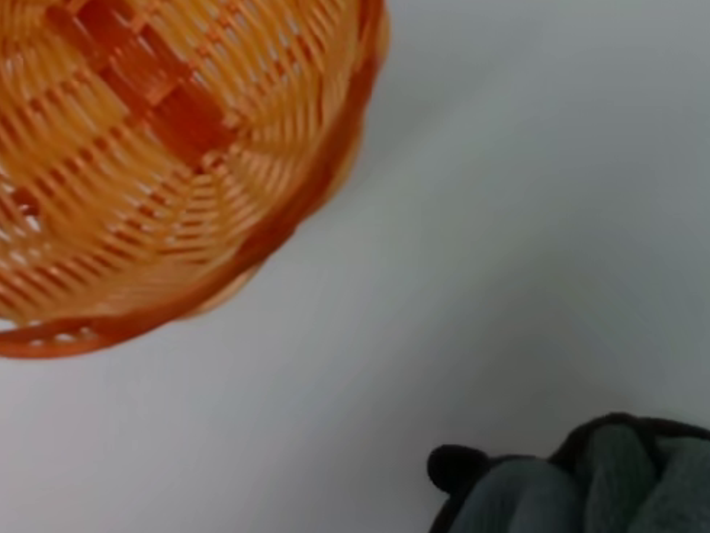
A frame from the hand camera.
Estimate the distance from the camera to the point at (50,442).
~0.239 m

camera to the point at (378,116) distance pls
~0.238 m

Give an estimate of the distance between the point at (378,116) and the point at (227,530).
~0.114 m

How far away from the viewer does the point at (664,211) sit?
~0.230 m

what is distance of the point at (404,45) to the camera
~0.240 m

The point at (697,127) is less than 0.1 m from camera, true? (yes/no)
no

